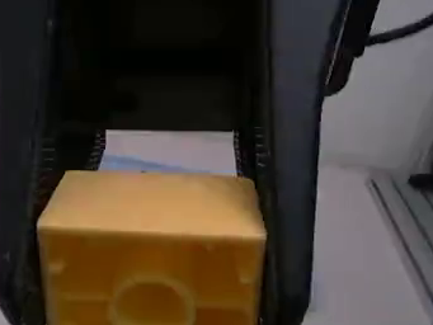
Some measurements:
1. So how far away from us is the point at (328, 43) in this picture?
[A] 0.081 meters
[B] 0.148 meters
A
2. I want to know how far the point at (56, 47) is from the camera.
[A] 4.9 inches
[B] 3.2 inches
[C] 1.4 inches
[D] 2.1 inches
B
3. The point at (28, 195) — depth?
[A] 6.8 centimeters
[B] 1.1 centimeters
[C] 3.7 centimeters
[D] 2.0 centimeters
A
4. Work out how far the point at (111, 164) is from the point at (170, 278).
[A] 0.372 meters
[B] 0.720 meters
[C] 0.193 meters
B
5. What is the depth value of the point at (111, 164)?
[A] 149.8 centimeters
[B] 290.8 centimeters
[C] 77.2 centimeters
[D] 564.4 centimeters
C
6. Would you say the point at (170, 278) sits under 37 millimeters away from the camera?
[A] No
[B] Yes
A
